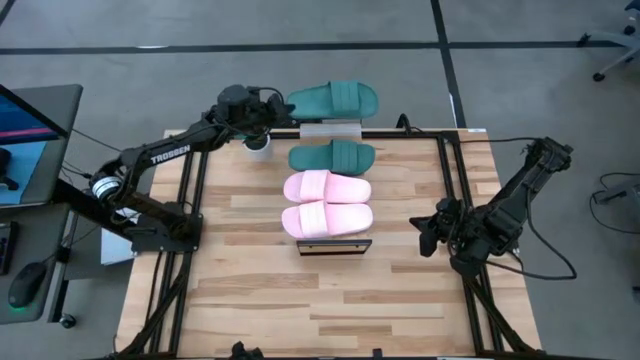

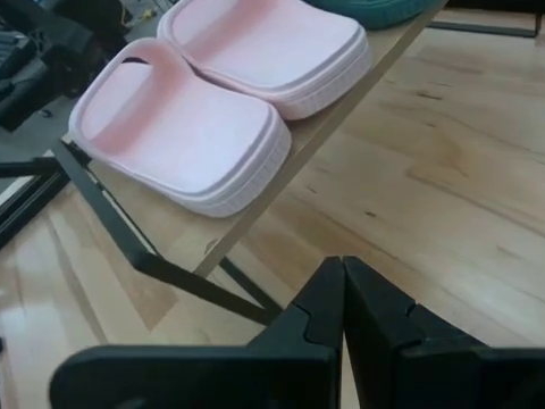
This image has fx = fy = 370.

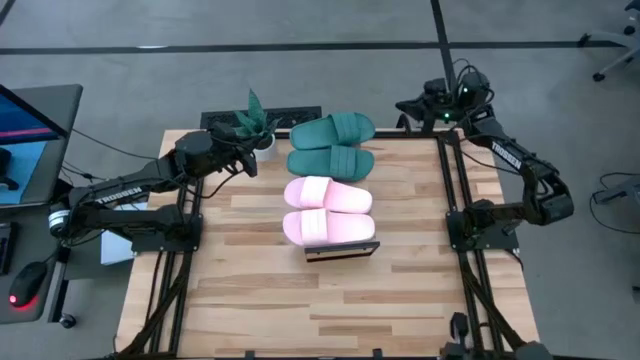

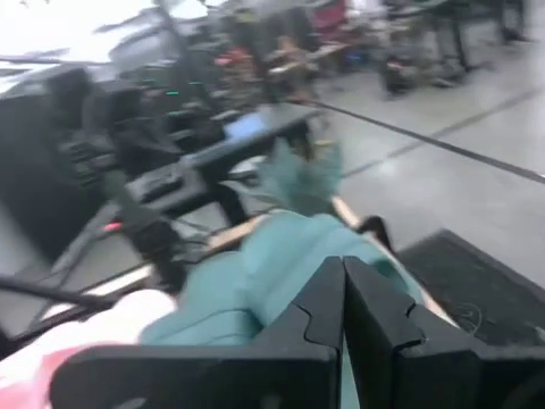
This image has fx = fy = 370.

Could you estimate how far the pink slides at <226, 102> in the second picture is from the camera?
9in
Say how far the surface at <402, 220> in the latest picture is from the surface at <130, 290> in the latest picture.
69in
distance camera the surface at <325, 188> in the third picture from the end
16in
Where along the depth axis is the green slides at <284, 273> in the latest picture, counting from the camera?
11in
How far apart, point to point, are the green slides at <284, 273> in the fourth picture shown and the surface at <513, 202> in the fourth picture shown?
84in
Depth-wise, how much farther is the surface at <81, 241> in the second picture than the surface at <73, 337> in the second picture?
4in
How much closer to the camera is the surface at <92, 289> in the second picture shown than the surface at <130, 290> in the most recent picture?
14in
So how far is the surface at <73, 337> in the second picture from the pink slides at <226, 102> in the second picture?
15in
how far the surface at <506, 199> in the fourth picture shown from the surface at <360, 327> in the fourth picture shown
91in
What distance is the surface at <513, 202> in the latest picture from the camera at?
76in
